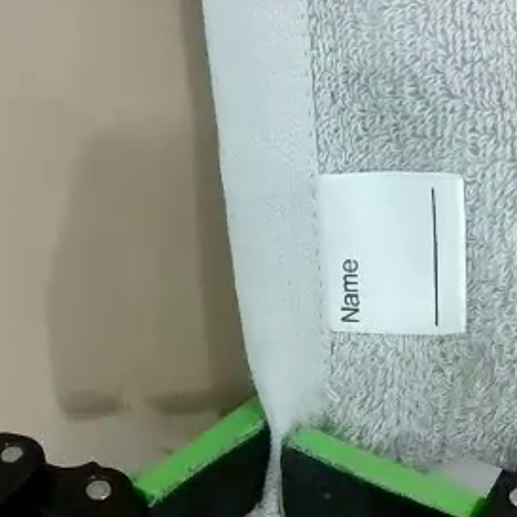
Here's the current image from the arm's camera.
Given a 0.05 meters finger opening, is the small white label too wide?
Answer: Nope.
Which side of the image should the small white label move toward to become horizontally centred?
Answer: Left.
